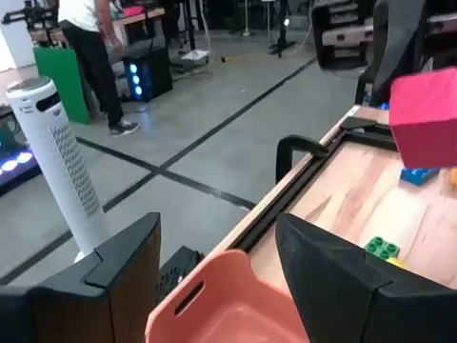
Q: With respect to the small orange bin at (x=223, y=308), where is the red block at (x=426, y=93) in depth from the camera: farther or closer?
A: Closer.
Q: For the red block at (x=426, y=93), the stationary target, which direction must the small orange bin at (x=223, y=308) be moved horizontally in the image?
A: Right.
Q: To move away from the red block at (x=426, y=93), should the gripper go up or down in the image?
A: Down.
